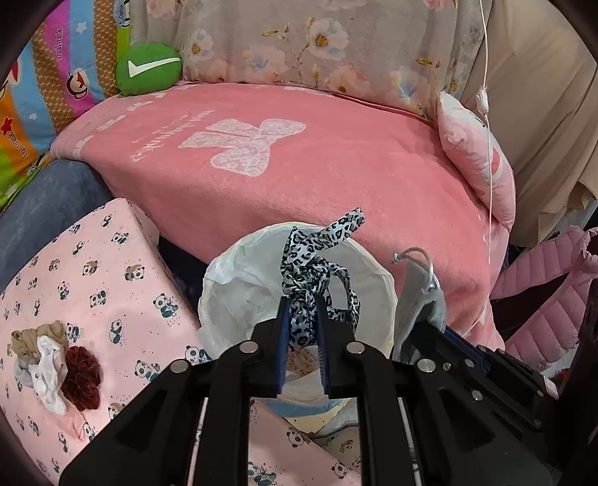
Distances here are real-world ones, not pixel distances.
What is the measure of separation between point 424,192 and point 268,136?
13.69 inches

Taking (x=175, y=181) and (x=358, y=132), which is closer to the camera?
(x=175, y=181)

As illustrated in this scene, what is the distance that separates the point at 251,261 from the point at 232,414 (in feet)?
0.939

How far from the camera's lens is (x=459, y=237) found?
0.353 meters

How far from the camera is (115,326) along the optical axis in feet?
0.675

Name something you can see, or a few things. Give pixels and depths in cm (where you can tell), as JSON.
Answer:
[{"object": "pink panda-print cushion", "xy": [93, 280]}, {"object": "white tick", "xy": [135, 70]}, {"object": "pink blanket", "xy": [299, 168], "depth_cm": 39.1}, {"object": "pink pillow", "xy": [475, 157], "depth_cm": 41.9}, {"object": "leopard-print hair tie", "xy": [310, 273]}, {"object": "pouch", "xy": [419, 299], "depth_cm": 12.9}]

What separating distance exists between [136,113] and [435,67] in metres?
1.020

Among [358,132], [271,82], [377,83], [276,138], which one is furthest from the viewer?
[271,82]

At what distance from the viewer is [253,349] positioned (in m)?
0.076

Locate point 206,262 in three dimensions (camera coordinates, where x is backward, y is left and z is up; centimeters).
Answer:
(-48.6, 22.1, -3.9)

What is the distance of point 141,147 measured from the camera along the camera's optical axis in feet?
1.270

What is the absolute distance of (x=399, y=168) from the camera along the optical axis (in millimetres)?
448

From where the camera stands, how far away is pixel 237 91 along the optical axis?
0.684 m

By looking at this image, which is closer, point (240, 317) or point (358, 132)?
point (240, 317)

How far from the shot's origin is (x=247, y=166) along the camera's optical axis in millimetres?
370

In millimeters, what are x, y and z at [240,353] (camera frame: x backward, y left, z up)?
(-74, 23, -39)

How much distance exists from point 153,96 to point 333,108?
0.724 metres

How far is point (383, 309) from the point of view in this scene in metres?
0.289
